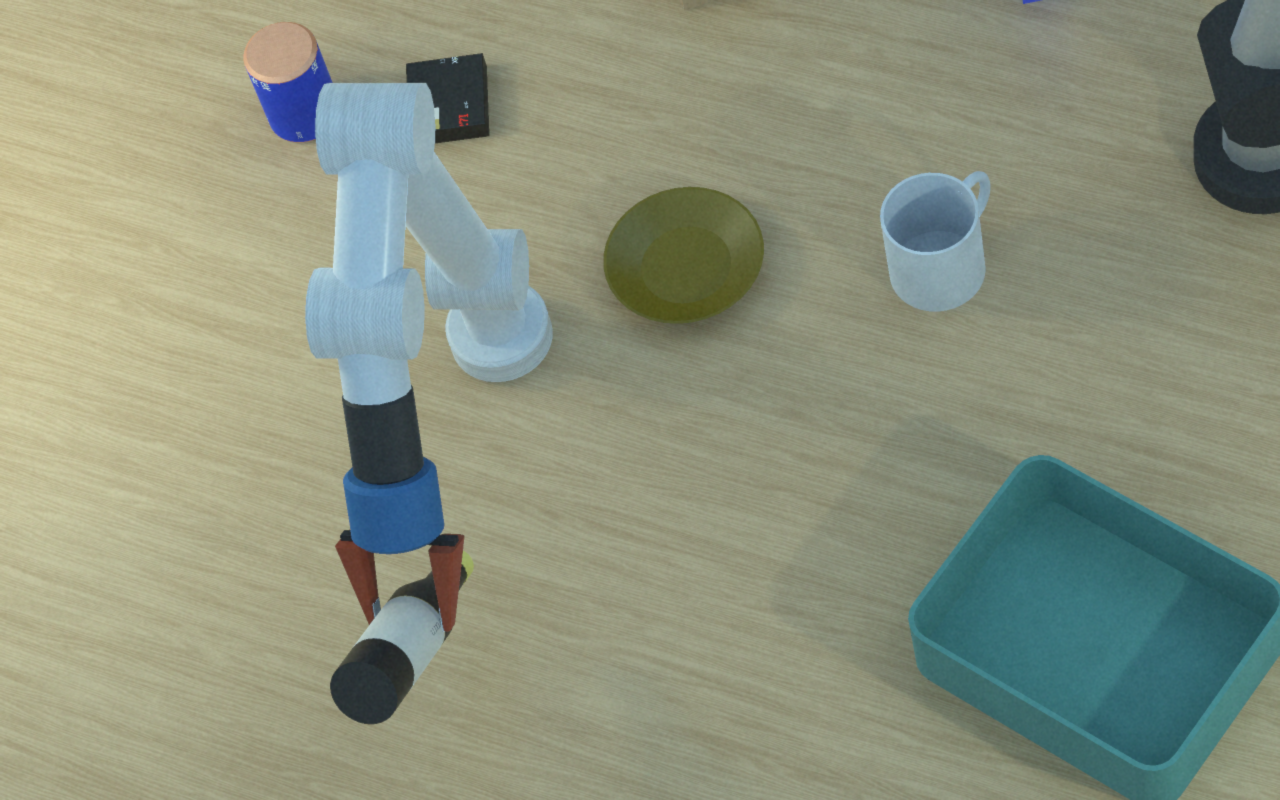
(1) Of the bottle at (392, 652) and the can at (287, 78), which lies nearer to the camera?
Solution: The bottle, by the look of it.
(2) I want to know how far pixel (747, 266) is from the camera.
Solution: 10.7 feet, roughly.
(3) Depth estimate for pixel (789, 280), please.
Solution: It's 10.7 feet away.
